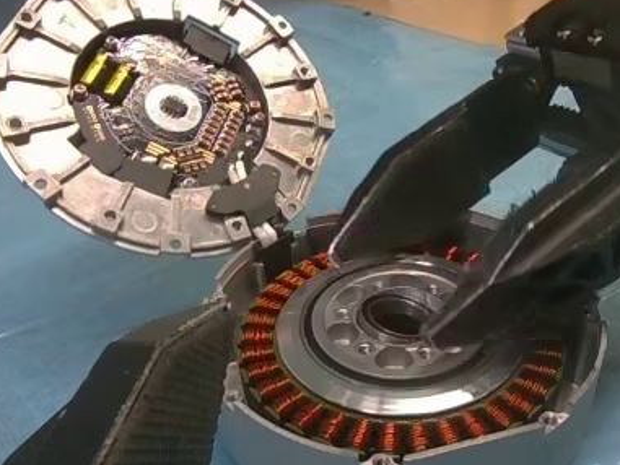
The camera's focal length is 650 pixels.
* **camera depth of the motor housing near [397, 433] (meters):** 0.123
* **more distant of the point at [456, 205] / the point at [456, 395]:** point at [456, 205]
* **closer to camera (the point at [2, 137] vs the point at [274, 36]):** point at [2, 137]
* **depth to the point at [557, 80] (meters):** 0.161
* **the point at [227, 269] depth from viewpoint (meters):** 0.162
